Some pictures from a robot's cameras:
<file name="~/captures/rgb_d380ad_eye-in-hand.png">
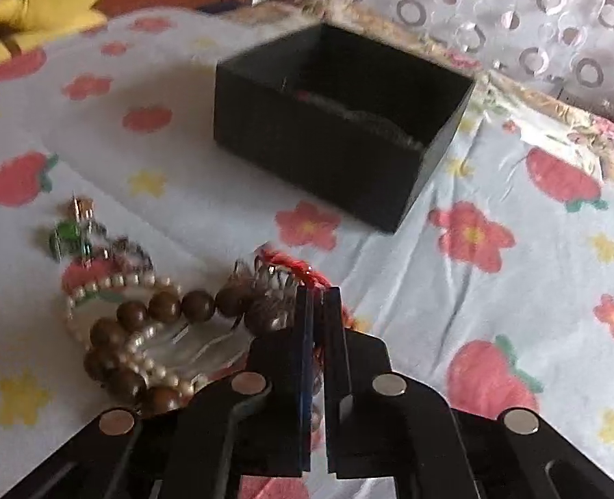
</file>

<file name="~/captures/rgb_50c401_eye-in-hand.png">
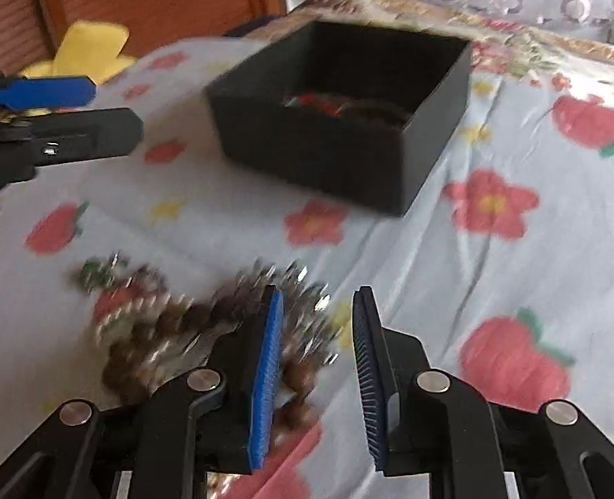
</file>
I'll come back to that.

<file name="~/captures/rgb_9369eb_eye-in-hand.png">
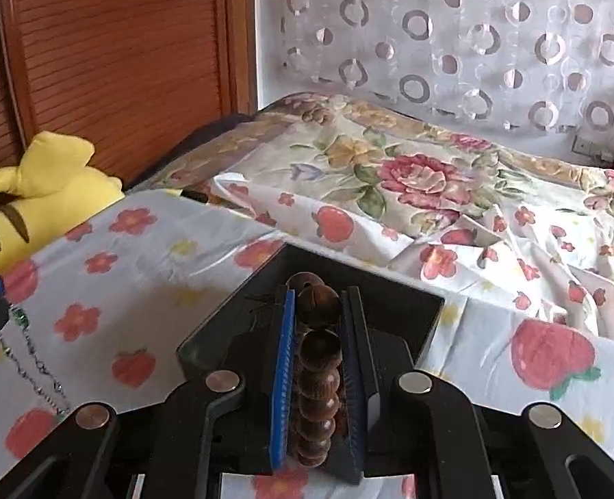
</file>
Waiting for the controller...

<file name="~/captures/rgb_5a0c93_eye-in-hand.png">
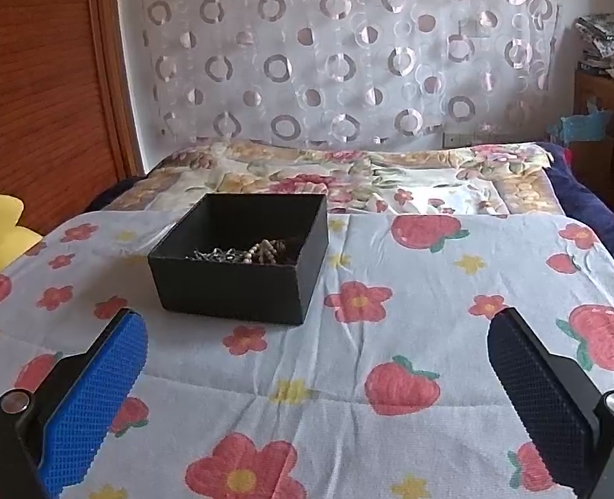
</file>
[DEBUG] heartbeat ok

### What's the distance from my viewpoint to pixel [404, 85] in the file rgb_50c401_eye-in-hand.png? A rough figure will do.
It's 279 millimeters away.

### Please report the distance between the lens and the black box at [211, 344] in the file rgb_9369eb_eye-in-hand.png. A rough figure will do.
Looks like 268 millimeters.

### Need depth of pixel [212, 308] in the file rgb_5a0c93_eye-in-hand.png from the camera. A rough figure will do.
It's 341 millimeters away.

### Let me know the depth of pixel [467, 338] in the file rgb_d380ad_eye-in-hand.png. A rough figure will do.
Approximately 187 millimeters.

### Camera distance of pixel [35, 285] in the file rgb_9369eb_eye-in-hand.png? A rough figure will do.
360 millimeters.

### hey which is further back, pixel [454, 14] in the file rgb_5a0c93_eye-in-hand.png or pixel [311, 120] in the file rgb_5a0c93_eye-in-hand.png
Pixel [311, 120] in the file rgb_5a0c93_eye-in-hand.png is farther.

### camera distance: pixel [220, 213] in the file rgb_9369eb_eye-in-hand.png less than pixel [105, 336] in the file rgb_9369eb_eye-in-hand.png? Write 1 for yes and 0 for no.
0

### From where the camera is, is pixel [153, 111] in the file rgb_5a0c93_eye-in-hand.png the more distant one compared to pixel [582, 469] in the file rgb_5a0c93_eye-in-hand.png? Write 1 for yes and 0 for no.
1

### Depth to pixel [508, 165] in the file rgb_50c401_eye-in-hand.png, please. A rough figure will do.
235 millimeters, roughly.

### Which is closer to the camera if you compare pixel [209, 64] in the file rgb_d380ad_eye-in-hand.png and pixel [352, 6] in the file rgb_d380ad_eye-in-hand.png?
Pixel [209, 64] in the file rgb_d380ad_eye-in-hand.png is closer to the camera.

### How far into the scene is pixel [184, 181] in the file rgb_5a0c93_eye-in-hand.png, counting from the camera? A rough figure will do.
Somewhere near 1279 millimeters.

